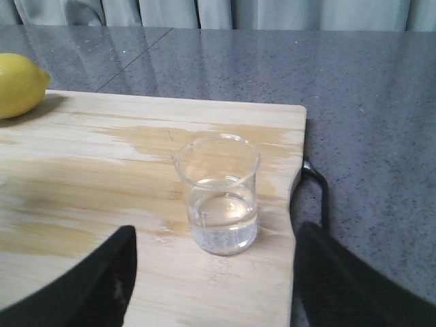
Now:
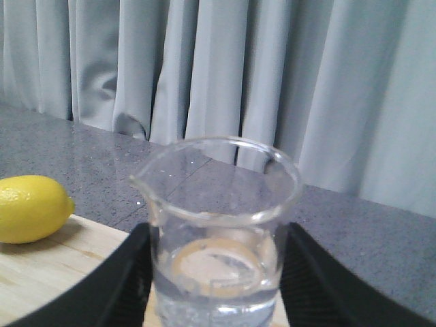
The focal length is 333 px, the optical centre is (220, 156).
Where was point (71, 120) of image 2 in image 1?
[21, 23]
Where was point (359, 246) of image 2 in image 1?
[318, 66]
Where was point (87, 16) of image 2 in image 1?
out of view
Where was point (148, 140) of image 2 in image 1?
[105, 25]
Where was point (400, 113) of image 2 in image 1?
out of view
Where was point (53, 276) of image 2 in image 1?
[50, 132]
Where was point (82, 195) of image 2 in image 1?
[56, 80]
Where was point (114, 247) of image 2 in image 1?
[97, 105]
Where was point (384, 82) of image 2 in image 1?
out of view
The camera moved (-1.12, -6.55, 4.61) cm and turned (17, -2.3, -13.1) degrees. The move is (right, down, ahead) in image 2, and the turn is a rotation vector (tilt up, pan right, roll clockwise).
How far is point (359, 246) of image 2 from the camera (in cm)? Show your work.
Match in image 1: (318, 66)
Lens distortion: small
Corrected for the turn = (318, 66) rotated by (-17, 2.3, 13.1) degrees = (337, 191)
Disparity in y = 191 − 246 = -55 px
Pixels from centre = 191 − 156 = 35 px
Depth = (focal length × move down − pixels from centre × move ahead) ÷ disparity = (333 × (-6.55) − 35 × 4.61) ÷ (-55) = (-2181.15 − 161.35) ÷ (-55) = -2342.5 ÷ (-55) = 42.6 cm
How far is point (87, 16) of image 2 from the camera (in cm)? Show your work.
Match in image 1: out of view, so can't triangulate
Depth ≈ 67.4 cm
